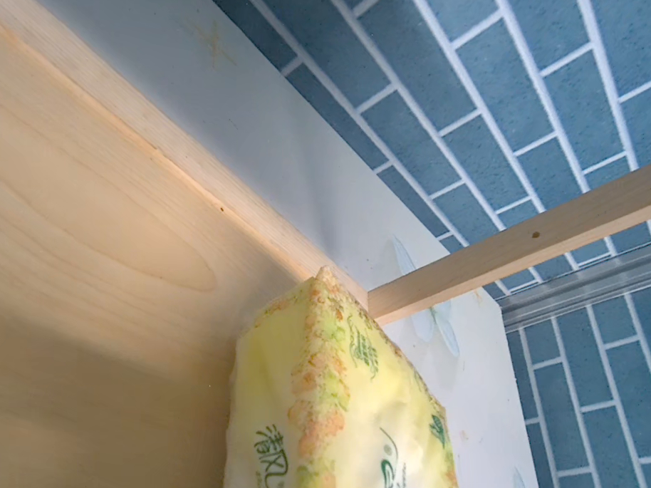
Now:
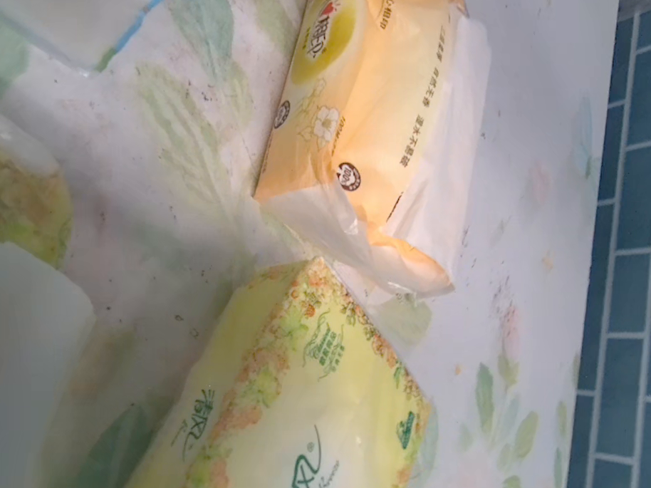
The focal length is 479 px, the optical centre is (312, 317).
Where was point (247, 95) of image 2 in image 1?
out of view
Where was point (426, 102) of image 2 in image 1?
out of view
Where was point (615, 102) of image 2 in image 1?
[532, 424]
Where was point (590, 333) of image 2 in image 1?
out of view
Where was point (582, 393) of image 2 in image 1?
out of view
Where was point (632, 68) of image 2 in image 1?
[537, 388]
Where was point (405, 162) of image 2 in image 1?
out of view
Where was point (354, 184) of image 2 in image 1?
out of view
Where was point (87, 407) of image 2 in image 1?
out of view
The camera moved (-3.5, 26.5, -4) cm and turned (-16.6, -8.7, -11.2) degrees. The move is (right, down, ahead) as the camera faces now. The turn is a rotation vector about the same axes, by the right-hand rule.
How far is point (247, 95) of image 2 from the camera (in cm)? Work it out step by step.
Match in image 1: out of view, so can't triangulate
Estimated depth: about 19.4 cm
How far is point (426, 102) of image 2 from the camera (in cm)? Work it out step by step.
Match in image 1: out of view, so can't triangulate
Estimated depth: about 19.8 cm
